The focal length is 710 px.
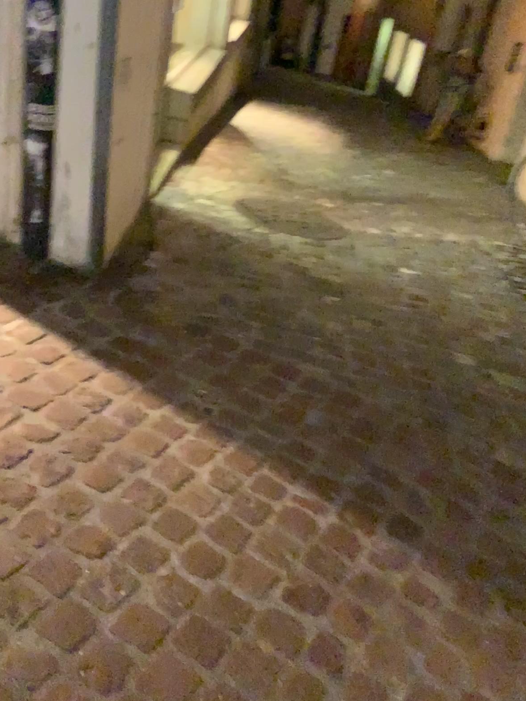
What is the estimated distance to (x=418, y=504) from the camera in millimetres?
1928

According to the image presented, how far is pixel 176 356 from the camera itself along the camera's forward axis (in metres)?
2.29

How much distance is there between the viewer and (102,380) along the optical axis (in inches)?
81.9

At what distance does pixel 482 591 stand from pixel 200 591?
68 cm

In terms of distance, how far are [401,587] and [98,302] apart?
1410 mm

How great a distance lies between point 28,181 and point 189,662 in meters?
1.82

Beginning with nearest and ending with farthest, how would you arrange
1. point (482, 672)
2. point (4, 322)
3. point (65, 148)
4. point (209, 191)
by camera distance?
point (482, 672) → point (4, 322) → point (65, 148) → point (209, 191)

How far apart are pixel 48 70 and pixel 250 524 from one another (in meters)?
1.64

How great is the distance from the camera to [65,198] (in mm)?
2523

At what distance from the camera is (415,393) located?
245 cm

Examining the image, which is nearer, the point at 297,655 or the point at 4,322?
the point at 297,655

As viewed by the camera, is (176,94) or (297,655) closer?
(297,655)

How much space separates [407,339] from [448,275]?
105cm

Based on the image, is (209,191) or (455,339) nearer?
(455,339)

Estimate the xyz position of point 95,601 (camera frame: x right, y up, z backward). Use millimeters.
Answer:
(-334, -500, -1441)

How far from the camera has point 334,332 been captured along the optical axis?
9.00 feet

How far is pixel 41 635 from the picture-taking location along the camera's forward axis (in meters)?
1.35

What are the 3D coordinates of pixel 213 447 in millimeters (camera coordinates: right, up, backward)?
(-135, -260, -1936)

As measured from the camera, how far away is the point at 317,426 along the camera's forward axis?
213 centimetres

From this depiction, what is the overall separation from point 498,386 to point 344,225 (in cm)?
186

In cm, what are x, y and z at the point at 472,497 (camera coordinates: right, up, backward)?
(58, -41, -201)

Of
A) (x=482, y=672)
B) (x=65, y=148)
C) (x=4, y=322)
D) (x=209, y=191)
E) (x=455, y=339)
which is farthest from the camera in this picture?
(x=209, y=191)

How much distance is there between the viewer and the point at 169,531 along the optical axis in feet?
5.39
